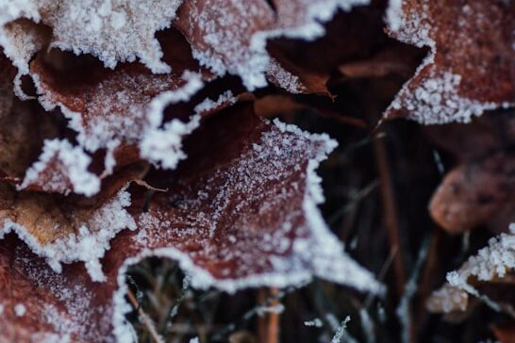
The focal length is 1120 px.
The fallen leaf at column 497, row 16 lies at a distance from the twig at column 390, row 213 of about 0.04 metres.
